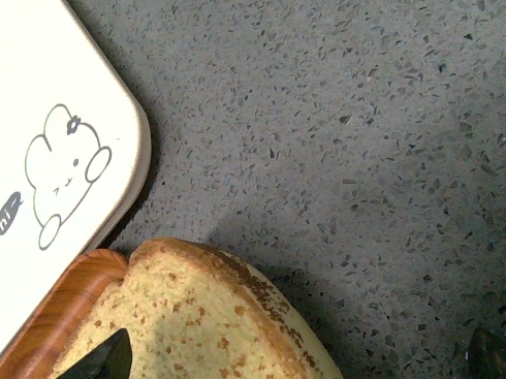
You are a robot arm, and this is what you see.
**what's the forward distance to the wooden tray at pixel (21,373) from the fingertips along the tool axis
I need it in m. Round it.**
0.07

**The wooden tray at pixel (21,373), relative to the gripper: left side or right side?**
left

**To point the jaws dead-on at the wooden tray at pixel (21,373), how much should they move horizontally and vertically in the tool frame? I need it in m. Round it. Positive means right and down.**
[-0.12, 0.08]

